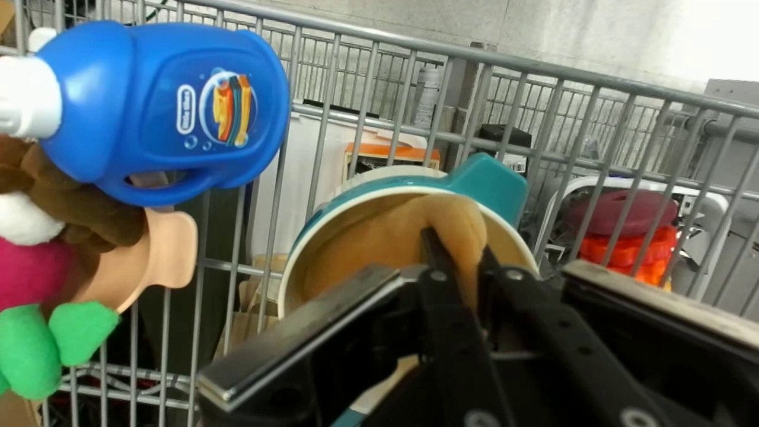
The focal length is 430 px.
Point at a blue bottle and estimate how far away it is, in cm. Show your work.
Pixel: (156, 96)
Endpoints: (142, 205), (146, 25)
Size in the image = √((146 − 142)² + (205 − 25)²) = 180 px
Physical size ≈ 6.9 cm
Depth = focal length × physical size ÷ size in the image = 430 × 6.9 ÷ 180 = 16.5 cm
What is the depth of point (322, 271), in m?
0.206
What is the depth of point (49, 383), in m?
0.204
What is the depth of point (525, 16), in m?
0.885
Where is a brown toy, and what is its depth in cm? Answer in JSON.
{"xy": [104, 221], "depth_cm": 19.1}
